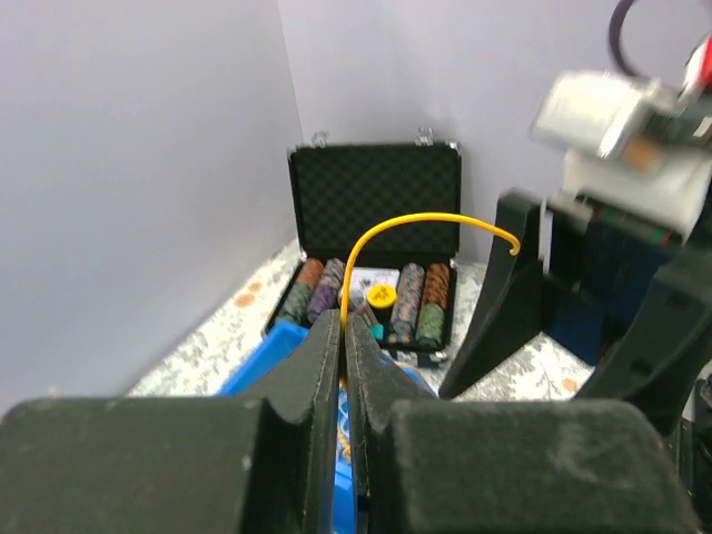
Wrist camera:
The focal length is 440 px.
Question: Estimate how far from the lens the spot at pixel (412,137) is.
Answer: 30.7 in

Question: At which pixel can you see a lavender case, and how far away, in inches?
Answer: Not in view

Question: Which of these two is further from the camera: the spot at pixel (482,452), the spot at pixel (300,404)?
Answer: The spot at pixel (300,404)

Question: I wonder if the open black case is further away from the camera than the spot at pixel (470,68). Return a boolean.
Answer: True

